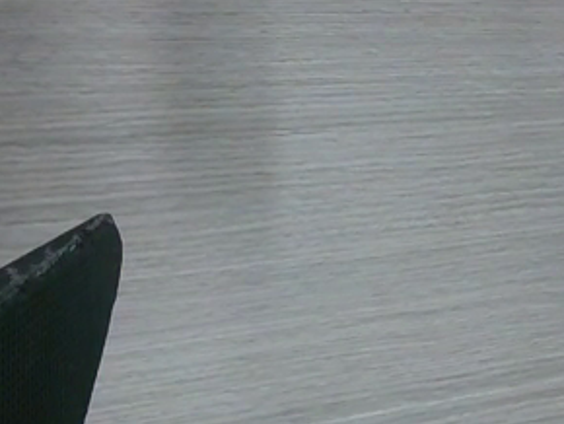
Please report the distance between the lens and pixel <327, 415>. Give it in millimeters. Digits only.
353
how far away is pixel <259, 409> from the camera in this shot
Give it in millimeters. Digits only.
345
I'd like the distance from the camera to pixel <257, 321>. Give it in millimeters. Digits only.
337
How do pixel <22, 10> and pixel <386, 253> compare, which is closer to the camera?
pixel <22, 10>
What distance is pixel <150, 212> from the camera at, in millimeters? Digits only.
319
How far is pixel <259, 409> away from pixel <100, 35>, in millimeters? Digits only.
171
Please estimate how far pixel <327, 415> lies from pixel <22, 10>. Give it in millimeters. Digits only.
213
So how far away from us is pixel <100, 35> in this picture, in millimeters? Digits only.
303
